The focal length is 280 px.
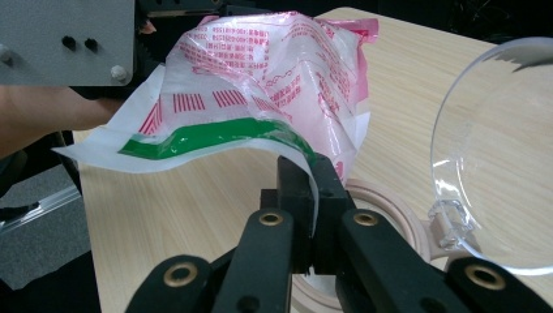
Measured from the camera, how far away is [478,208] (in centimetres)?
12.9

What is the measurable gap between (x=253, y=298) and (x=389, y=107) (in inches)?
13.99

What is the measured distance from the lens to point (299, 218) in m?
0.079

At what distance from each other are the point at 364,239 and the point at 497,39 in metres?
1.946

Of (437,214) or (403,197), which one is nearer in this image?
(437,214)

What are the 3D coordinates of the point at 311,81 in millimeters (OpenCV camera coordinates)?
(17, -37, 140)

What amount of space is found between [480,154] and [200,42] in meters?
0.155

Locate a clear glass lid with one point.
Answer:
(502, 162)

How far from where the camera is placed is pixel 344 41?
0.174 metres

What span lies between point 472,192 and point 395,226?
4.0 centimetres

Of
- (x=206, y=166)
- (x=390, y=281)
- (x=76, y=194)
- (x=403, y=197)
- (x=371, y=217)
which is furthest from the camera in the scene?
(x=76, y=194)

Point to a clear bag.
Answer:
[274, 72]

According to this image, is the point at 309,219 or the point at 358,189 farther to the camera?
the point at 358,189

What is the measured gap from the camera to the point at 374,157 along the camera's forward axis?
0.304m

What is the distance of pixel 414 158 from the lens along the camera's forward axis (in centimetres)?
29.4

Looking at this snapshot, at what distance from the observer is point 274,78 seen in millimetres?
151

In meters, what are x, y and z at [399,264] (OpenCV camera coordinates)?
(0.025, 0.022, 0.057)

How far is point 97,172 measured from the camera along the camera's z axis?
0.358 metres

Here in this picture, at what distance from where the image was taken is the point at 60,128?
19.5 cm
